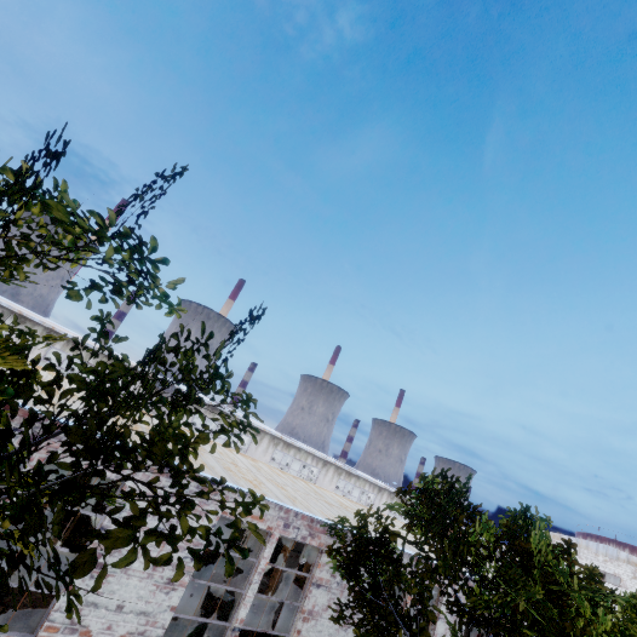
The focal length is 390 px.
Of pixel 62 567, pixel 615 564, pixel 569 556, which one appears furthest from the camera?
pixel 615 564

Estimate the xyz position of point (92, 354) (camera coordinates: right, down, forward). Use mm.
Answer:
(-2724, 443, 4944)

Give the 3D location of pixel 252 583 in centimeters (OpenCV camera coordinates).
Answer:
(-173, 721, 1074)

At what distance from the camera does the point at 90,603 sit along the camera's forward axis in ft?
29.0

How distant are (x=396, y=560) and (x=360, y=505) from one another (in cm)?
1222

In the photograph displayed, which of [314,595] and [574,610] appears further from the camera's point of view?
[314,595]

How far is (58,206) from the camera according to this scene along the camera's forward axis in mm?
3913

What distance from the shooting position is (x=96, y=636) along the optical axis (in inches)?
348

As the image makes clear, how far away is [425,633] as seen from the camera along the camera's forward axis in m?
8.67

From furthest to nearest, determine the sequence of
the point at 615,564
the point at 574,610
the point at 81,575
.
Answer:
1. the point at 615,564
2. the point at 574,610
3. the point at 81,575

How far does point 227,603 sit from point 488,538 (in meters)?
8.91

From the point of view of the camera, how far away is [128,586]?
9253mm

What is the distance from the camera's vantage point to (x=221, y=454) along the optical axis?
14178 mm

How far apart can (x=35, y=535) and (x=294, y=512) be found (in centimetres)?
1041

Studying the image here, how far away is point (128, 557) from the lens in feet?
7.87

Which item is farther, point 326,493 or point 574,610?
point 326,493

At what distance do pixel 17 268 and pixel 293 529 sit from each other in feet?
32.1

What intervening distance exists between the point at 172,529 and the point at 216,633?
1293 centimetres

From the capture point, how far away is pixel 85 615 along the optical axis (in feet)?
28.8

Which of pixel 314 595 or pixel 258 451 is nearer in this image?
pixel 314 595

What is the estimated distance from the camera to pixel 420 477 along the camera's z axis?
10.3 m

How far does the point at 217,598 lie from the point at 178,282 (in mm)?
12565

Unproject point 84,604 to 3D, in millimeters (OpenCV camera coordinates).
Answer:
(-4994, 6186, 8789)
